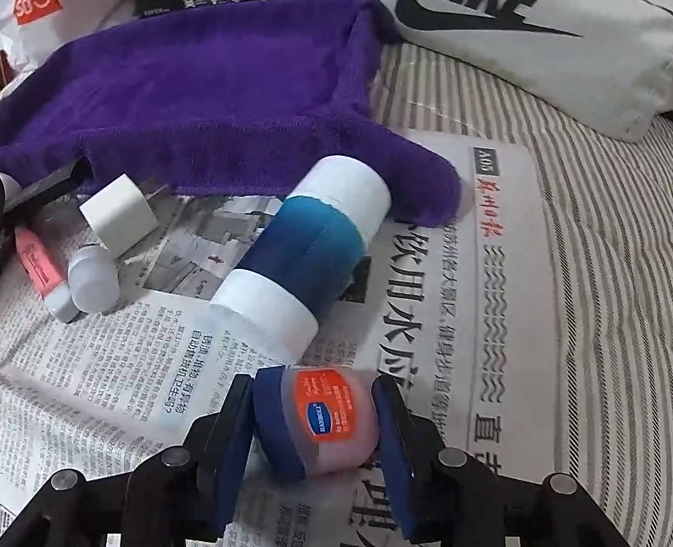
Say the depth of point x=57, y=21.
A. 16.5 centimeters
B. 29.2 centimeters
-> B
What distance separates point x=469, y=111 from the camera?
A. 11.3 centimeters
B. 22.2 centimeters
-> B
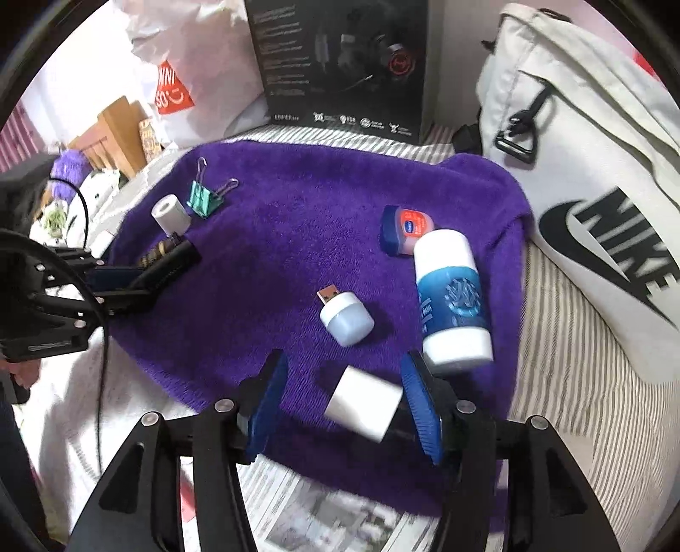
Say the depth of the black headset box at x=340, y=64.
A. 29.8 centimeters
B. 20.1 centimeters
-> B
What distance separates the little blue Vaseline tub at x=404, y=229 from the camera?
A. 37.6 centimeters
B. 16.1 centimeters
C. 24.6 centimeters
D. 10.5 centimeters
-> B
